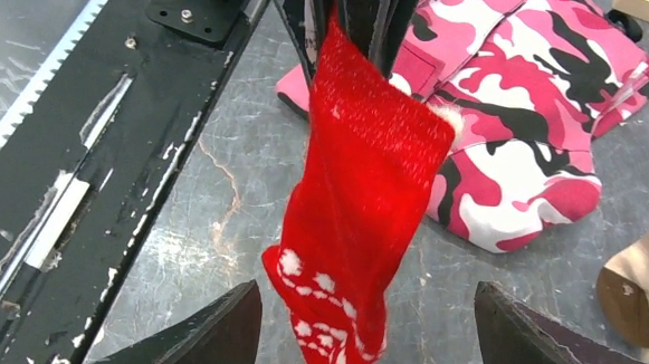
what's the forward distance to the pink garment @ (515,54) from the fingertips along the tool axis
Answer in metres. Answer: 0.332
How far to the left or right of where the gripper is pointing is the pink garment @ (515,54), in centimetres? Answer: right by 13.4
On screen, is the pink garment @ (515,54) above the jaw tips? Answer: yes
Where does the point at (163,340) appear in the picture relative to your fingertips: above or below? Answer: below
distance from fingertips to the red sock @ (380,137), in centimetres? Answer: 4.9
